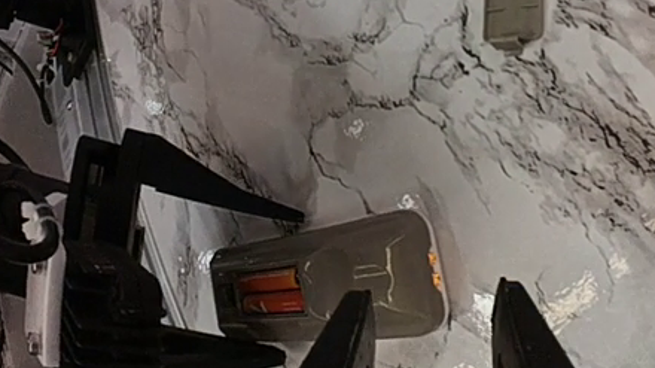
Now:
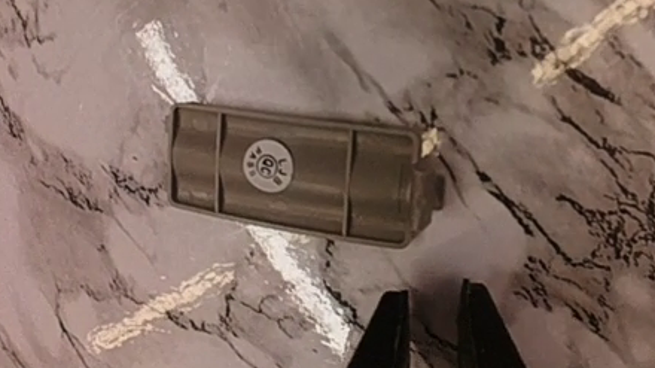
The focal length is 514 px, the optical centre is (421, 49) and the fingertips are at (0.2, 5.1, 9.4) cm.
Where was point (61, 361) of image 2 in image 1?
[306, 179]
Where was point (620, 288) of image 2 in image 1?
[612, 6]
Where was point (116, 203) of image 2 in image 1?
[355, 51]
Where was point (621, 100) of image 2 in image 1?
out of view
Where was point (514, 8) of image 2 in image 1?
out of view
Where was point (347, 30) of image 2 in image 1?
out of view
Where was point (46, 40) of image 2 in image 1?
out of view
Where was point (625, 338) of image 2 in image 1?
[626, 36]
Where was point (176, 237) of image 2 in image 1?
[388, 55]
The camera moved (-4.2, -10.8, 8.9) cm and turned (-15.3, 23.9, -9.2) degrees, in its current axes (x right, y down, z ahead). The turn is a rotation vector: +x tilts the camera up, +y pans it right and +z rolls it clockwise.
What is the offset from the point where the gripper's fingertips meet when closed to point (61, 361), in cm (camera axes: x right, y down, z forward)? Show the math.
Match in image 1: (306, 179)
Lens distortion: too large to triangulate
Depth by eye ~ 10.9 cm
Right of the camera ~ -10.9 cm
Down from the camera ~ 9.4 cm
Offset = (right, down, depth) - fingertips = (-10.9, 9.4, 10.9) - (0.2, 5.1, 9.4) = (-11.1, 4.3, 1.5) cm
Would the fingertips close on that exact spot? no
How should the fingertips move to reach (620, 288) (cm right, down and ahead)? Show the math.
Match in image 1: (612, 6)
Lens distortion: large, but it mostly cancels out here
Without the rotation = (612, 6) rotated by (15.3, -23.9, 9.2) degrees = (408, -118)
Disparity in y = -118 - 288 = -406 px
Pixels from centre = -118 - 49 = -167 px
Depth = (focal length * move down - pixels from centre * move ahead) / disparity = (514 * (-10.8) - (-167) * 8.9) / (-406) = (-5551.2 - (-1486.3)) / (-406) = -4064.9 / (-406) = 10.0 cm
Right of the camera ~ 4.4 cm
Down from the camera ~ 5.3 cm
Offset = (right, down, depth) - fingertips = (4.4, 5.3, 10.0) - (0.2, 5.1, 9.4) = (4.2, 0.2, 0.6) cm
Would the fingertips close on that exact spot? maybe
